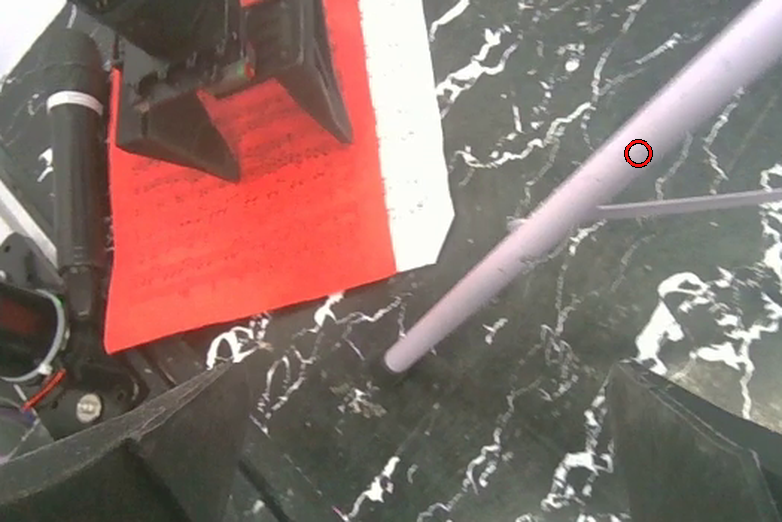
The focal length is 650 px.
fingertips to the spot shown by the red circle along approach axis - 2.4 in
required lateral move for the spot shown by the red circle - right
